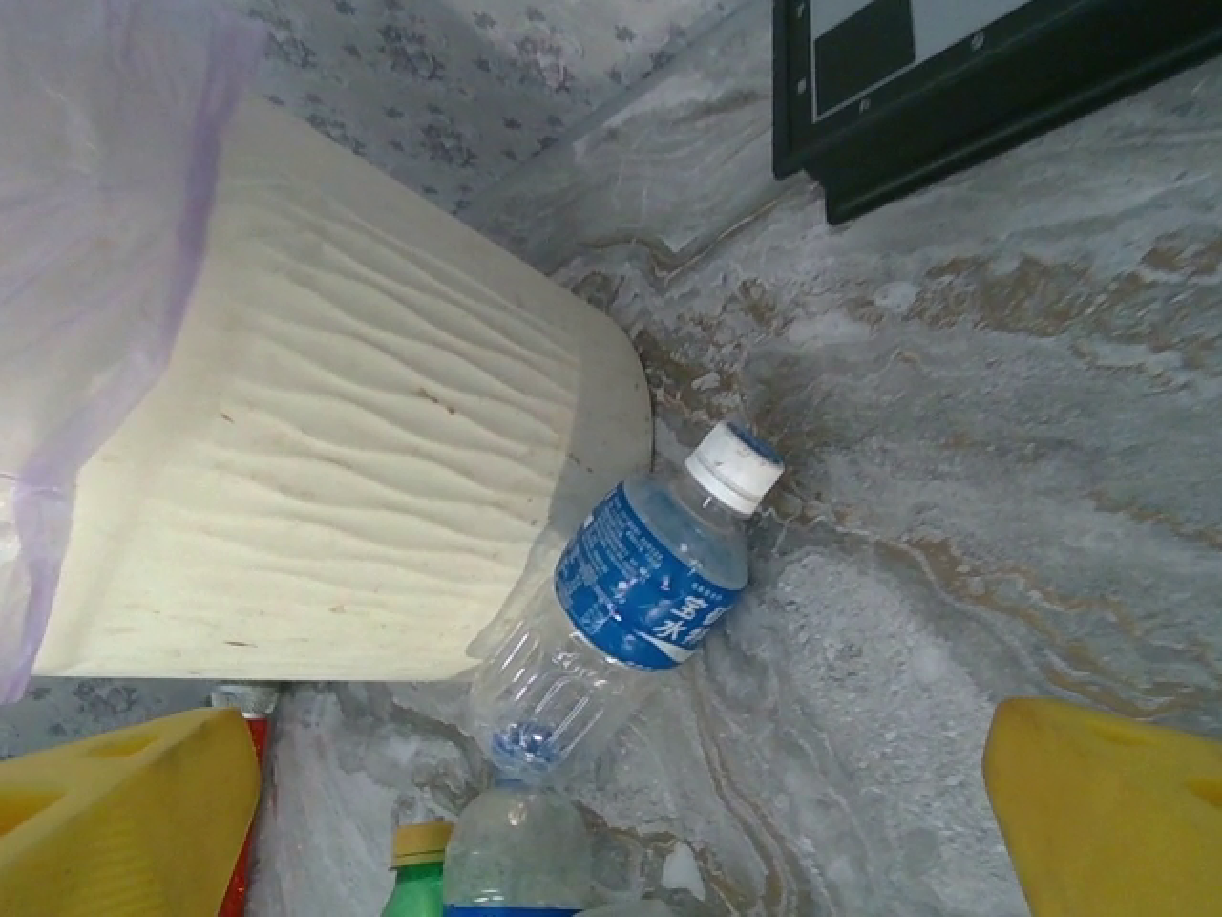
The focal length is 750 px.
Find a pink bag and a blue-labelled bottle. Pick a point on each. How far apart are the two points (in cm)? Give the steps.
Pink bag: pixel (121, 90), depth ≈ 20.7 cm
Blue-labelled bottle: pixel (652, 572), depth ≈ 26.1 cm
Offset in the image plane ≈ 20.8 cm
Depth offset = 26.1 − 20.7 = 5.4 cm
Total distance = √(offset in the image plane² + depth offset²) = √(20.8² + 5.4²) = 21.5 cm
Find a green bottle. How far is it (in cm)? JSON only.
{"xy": [417, 851], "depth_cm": 34.1}
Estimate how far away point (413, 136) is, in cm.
56.3
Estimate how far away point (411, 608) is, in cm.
29.5
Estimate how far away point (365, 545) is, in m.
0.266
